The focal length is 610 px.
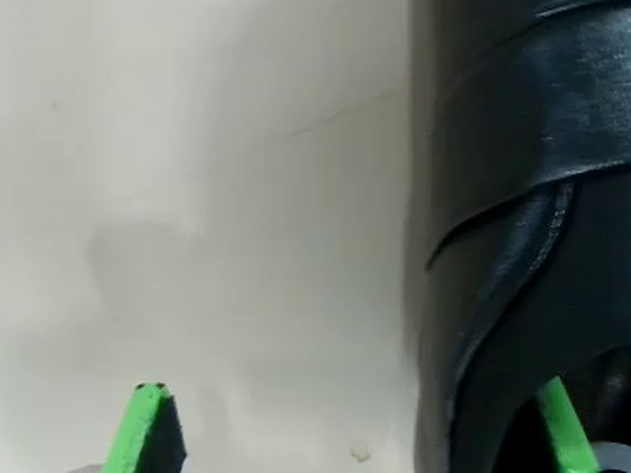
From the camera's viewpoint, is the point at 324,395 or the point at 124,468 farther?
the point at 324,395

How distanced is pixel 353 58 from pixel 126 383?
0.129 meters

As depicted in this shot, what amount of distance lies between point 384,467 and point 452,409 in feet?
0.459

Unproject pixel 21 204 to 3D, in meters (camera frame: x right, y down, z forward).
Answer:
(-0.087, -0.010, 0.168)

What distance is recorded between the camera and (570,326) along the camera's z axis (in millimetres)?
73

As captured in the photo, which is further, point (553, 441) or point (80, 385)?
point (80, 385)

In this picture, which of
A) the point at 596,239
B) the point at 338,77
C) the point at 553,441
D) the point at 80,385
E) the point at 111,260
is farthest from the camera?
the point at 80,385

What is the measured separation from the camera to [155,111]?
157 mm

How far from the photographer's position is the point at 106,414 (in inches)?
8.12

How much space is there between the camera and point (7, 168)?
163 millimetres

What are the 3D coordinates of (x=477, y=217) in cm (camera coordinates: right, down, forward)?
(2.3, -0.3, 8.7)

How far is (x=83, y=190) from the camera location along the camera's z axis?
167 millimetres

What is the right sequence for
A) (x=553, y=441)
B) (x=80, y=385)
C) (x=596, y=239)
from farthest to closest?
(x=80, y=385) → (x=553, y=441) → (x=596, y=239)

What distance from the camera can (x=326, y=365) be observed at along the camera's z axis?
19.6 centimetres

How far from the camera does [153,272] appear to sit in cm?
17.9

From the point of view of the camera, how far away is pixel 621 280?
69mm

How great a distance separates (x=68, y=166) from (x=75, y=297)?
4.4 cm

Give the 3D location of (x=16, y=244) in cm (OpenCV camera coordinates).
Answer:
(-9.2, 0.2, 17.5)

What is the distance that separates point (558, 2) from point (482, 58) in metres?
0.015

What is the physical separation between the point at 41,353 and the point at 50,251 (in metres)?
0.041

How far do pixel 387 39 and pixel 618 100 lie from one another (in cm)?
8.5

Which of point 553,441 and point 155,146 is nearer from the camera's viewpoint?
point 553,441

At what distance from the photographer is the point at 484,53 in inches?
3.49
